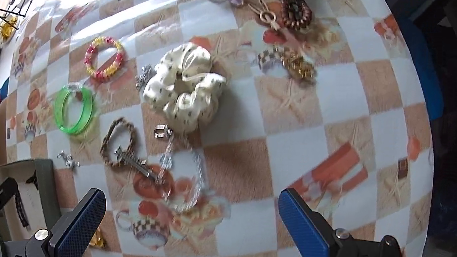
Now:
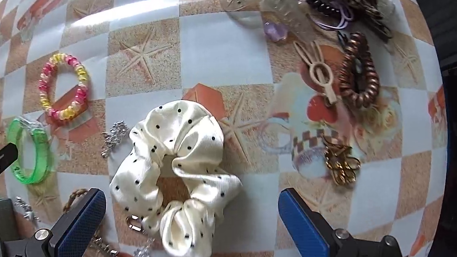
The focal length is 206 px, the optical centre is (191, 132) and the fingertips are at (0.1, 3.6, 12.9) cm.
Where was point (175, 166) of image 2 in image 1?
[184, 76]
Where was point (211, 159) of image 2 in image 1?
[205, 67]
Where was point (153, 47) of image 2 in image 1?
[164, 23]
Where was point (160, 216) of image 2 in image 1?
[176, 102]
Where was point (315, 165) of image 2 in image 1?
[277, 69]
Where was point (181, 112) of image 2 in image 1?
[185, 49]
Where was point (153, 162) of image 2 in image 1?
[170, 72]
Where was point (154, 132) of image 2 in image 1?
[170, 62]
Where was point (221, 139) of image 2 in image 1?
[209, 56]
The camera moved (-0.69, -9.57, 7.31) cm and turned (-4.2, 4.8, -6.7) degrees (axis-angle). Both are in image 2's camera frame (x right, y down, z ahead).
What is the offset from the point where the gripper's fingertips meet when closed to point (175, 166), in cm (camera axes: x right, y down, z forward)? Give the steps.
In image 1: (184, 76)
Lens distortion: small
With the camera's turn undone = (184, 76) rotated by (4.2, -4.8, 6.7) degrees = (174, 58)
Parallax in y = 58 - 166 = -108 px
Pixels from centre = 58 - 132 = -74 px
Depth = (focal length * move down - pixels from centre * move ahead) / parallax = (206 * (-9.57) - (-74) * 7.31) / (-108) = (-1971.42 - (-540.94)) / (-108) = -1430.48 / (-108) = 13.2 cm
Right of the camera = (x - centre x) * depth / focal length = (175 - 191) * 13.2 / 206 = -1.0 cm
Down from the camera = (y - centre y) * depth / focal length = (166 - 132) * 13.2 / 206 = 2.2 cm
From the fingertips = (right, down, depth) - fingertips = (-1.0, 2.2, 13.2) - (0.1, 3.6, 12.9) = (-1.1, -1.4, 0.3) cm
Is that point where the fingertips would close? maybe
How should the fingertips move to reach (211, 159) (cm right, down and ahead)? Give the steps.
In image 1: (205, 67)
Lens distortion: small
With the camera's turn undone = (205, 67) rotated by (4.2, -4.8, 6.7) degrees = (196, 51)
Parallax in y = 51 - 159 = -108 px
Pixels from centre = 51 - 132 = -81 px
Depth = (focal length * move down - pixels from centre * move ahead) / parallax = (206 * (-9.57) - (-81) * 7.31) / (-108) = (-1971.42 - (-592.11)) / (-108) = -1379.31 / (-108) = 12.8 cm
Right of the camera = (x - centre x) * depth / focal length = (211 - 191) * 12.8 / 206 = 1.2 cm
Down from the camera = (y - centre y) * depth / focal length = (159 - 132) * 12.8 / 206 = 1.7 cm
From the fingertips = (right, down, depth) - fingertips = (1.2, 1.7, 12.8) - (0.1, 3.6, 12.9) = (1.1, -1.9, -0.1) cm
Is that point where the fingertips would close? no
